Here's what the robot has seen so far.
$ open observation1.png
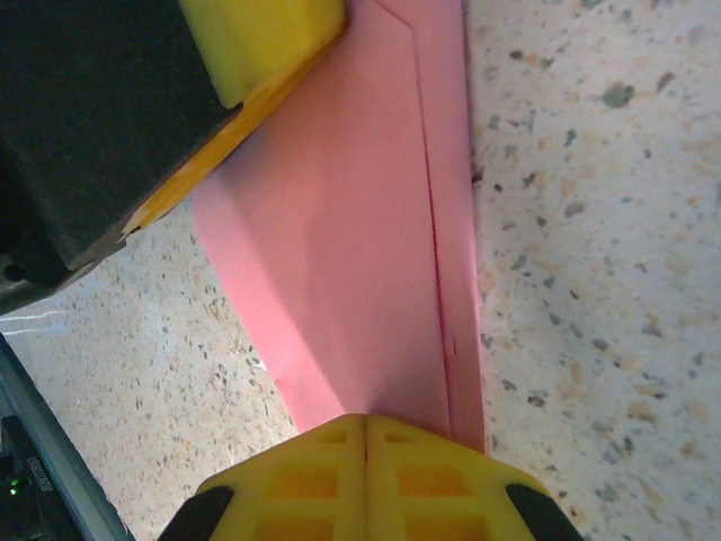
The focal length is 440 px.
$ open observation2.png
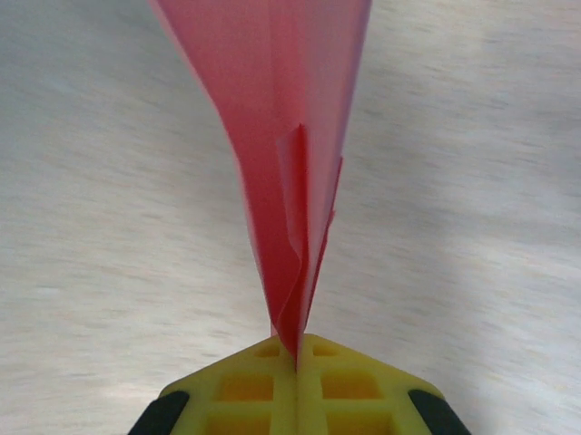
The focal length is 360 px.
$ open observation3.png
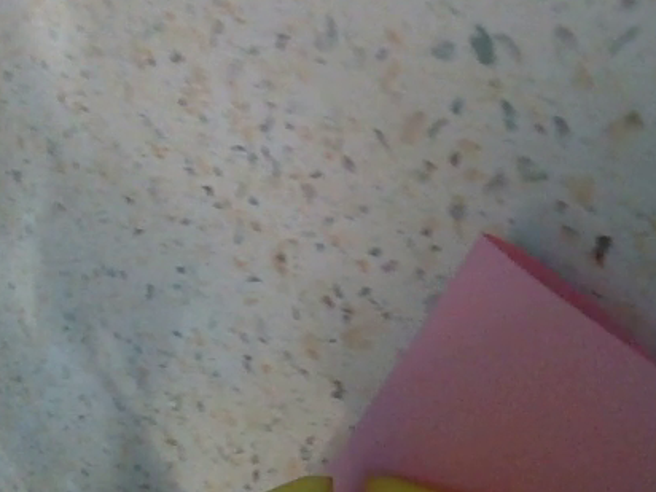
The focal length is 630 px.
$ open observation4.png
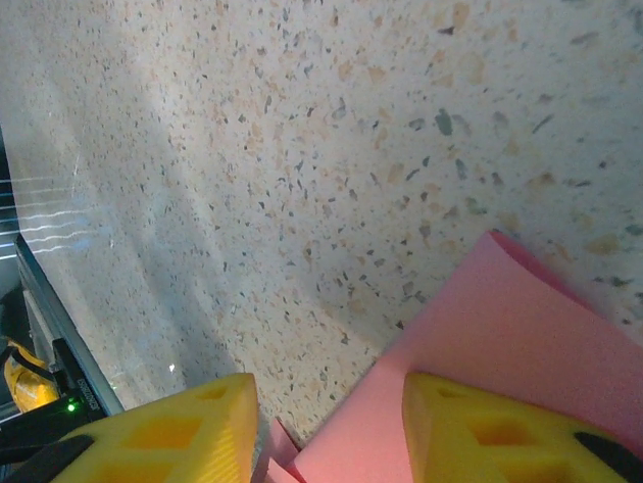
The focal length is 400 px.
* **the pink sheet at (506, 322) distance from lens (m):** 0.07
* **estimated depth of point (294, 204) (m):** 0.11
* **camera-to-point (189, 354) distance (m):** 0.19
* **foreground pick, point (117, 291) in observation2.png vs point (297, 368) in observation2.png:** point (297, 368) in observation2.png
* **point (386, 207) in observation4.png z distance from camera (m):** 0.09
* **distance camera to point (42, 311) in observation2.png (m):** 0.26
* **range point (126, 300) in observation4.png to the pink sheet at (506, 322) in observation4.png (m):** 0.23
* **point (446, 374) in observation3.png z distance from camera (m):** 0.08
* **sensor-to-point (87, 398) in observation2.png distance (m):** 0.26
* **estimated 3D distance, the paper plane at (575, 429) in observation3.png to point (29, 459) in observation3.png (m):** 0.21
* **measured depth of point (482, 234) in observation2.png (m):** 0.25
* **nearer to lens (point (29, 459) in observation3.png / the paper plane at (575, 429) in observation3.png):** paper plane at (575, 429) in observation3.png
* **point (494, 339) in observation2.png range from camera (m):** 0.24
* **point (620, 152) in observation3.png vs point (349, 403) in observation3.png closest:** point (620, 152) in observation3.png
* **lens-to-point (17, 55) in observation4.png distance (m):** 0.32
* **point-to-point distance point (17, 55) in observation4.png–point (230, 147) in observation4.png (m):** 0.31
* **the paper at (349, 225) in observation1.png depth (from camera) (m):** 0.09
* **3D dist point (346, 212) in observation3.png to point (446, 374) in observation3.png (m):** 0.03
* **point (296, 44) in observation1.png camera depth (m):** 0.07
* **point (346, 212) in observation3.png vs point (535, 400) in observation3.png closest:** point (535, 400) in observation3.png
